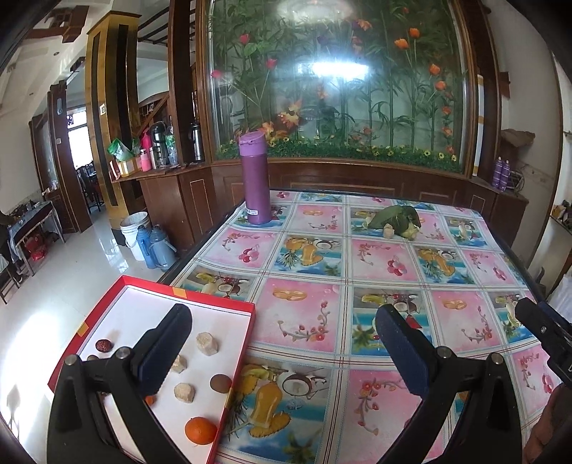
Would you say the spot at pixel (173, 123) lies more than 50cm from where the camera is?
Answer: yes
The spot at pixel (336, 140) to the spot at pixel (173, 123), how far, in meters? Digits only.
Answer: 1.140
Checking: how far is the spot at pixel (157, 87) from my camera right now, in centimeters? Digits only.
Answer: 347.1
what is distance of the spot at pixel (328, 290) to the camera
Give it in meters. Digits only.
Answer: 0.343
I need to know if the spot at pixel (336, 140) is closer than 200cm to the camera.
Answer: yes
